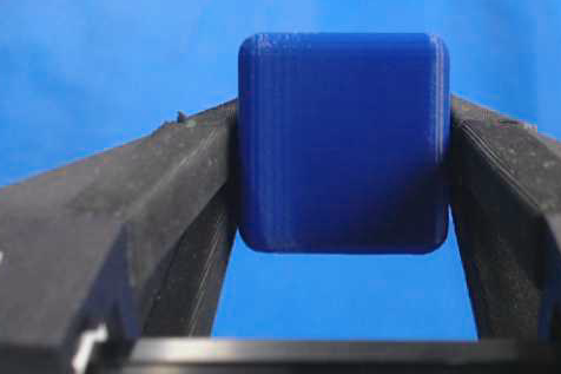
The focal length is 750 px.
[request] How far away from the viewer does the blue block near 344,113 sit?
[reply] Maybe 13.6 centimeters.
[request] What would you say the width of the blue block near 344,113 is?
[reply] Around 3.8 centimeters across.
